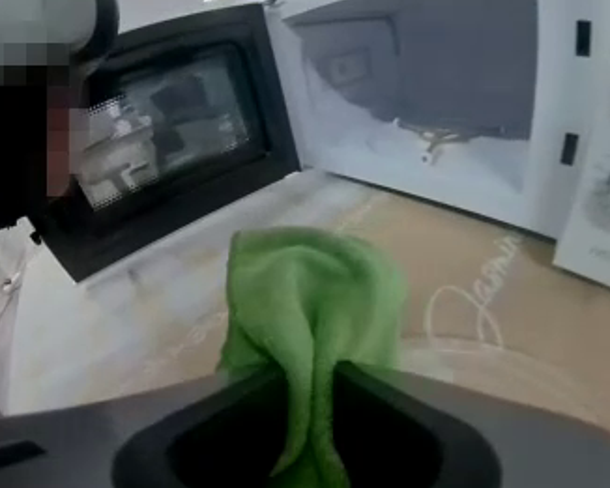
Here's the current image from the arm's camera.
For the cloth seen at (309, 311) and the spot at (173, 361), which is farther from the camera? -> spot at (173, 361)
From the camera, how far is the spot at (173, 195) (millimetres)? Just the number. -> 337
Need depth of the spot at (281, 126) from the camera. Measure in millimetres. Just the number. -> 372
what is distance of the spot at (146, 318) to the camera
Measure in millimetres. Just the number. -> 255
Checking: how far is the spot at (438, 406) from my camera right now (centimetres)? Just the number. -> 6.8
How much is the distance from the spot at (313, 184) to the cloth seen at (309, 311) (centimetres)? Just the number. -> 31.8
